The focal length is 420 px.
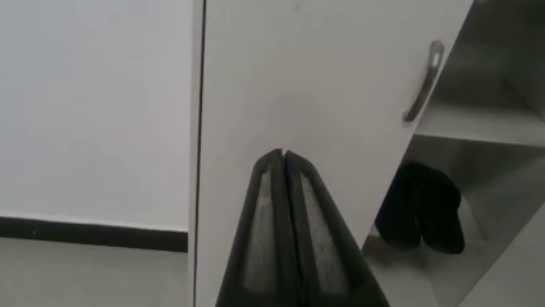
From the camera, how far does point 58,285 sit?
0.987 meters

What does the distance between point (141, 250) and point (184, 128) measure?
16.51 inches

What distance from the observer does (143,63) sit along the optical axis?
2.581 ft

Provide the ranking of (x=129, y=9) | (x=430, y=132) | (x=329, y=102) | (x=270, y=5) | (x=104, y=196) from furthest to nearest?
(x=104, y=196)
(x=129, y=9)
(x=430, y=132)
(x=329, y=102)
(x=270, y=5)

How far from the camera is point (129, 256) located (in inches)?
42.52

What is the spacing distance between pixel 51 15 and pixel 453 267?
937 mm

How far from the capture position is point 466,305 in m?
0.823

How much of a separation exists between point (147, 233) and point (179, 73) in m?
0.473

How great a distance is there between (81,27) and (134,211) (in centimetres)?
47.0

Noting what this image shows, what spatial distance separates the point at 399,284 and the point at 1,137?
3.154 feet

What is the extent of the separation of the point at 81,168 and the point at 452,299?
87.3 cm

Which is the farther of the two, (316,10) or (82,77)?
(82,77)

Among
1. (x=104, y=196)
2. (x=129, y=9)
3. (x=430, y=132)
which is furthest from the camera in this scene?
(x=104, y=196)

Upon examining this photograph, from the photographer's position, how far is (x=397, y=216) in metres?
0.801

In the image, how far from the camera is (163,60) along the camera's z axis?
0.785m

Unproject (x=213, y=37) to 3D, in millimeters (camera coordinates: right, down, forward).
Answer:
(-62, -120, 437)

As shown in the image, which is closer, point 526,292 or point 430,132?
point 430,132

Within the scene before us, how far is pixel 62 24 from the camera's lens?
2.419 feet

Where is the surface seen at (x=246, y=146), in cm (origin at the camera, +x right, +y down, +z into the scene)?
(-3.4, -0.9, 53.3)

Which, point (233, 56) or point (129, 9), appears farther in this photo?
point (129, 9)

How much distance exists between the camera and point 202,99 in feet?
1.576

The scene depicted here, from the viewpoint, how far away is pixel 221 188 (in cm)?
57.6

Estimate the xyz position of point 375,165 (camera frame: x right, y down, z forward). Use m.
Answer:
(0.139, 0.017, 0.574)
